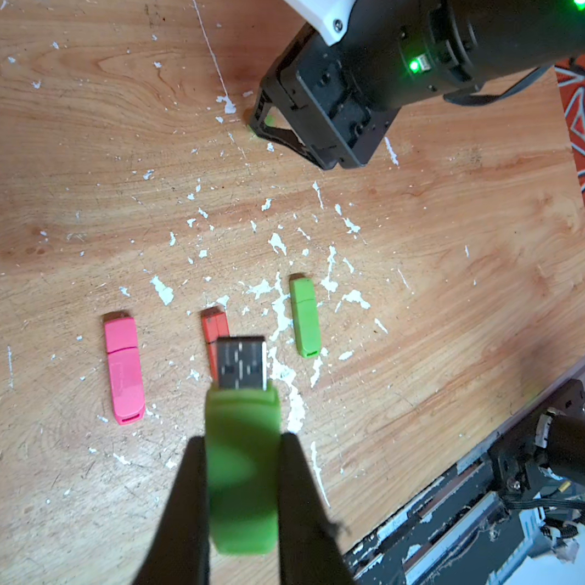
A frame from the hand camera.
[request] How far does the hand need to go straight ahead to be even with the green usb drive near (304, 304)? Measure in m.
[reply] 0.177 meters.
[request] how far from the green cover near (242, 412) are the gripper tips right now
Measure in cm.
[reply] 1.9 centimeters.
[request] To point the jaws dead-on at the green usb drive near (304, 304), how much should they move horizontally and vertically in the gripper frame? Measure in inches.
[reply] 1.8 inches right, 3.2 inches down.
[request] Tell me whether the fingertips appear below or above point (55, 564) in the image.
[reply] Above.
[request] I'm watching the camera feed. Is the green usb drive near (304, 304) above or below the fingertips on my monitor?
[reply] Above.
